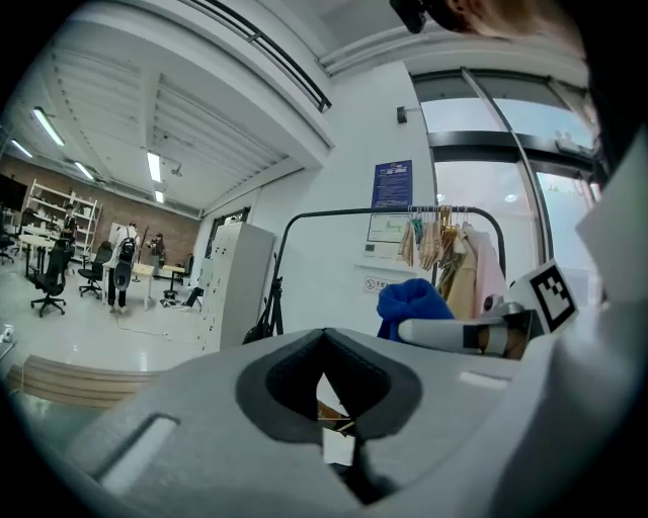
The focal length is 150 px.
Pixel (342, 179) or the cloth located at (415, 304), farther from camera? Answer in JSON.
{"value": "pixel (342, 179)"}
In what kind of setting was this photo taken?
An indoor office or workshop space.
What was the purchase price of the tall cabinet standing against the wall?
The photo does not show what the cabinet cost, so I cannot tell.
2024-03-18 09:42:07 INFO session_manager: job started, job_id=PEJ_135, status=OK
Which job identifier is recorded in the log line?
PEJ_135
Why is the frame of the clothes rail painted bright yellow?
It is not yellow; the frame is dark.
